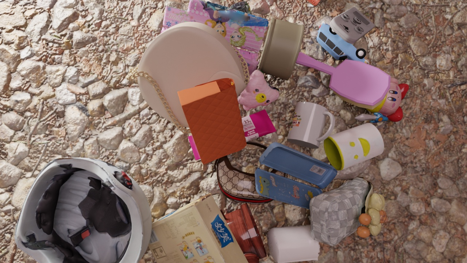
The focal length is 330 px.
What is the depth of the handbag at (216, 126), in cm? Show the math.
Opposite edges: (203, 83), (227, 155)
Actual size ≈ 15.4 cm
Size in pixels = sqrt((227 - 203)^2 + (155 - 83)^2) = 76 px
Distance from the camera = focal length * actual size / size in pixels = 330 * 15.4 / 76 = 66.9 cm
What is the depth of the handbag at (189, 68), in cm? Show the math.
Opposite edges: (147, 104), (228, 41)
Actual size ≈ 21.7 cm
Size in pixels = sqrt((228 - 147)^2 + (104 - 41)^2) = 103 px
Distance from the camera = focal length * actual size / size in pixels = 330 * 21.7 / 103 = 69.5 cm
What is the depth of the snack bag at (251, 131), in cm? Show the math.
Opposite edges: (191, 148), (271, 121)
Actual size ≈ 19.6 cm
Size in pixels = sqrt((271 - 191)^2 + (148 - 121)^2) = 84 px
Distance from the camera = focal length * actual size / size in pixels = 330 * 19.6 / 84 = 77.0 cm
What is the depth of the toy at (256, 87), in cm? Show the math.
Opposite edges: (238, 103), (265, 79)
Actual size ≈ 8.4 cm
Size in pixels = sqrt((265 - 238)^2 + (103 - 79)^2) = 36 px
Distance from the camera = focal length * actual size / size in pixels = 330 * 8.4 / 36 = 77.0 cm
